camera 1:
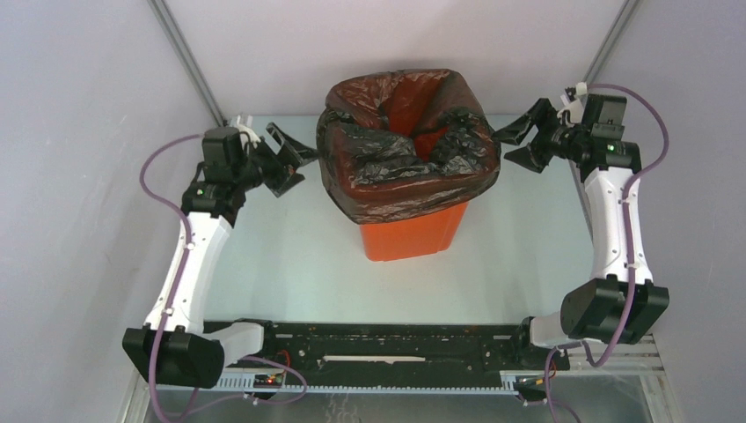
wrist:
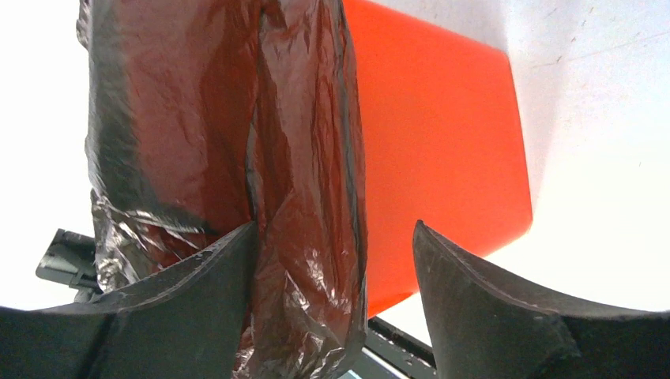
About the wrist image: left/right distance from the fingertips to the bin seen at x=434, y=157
3.3 inches right
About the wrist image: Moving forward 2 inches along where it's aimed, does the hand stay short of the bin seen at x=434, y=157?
yes
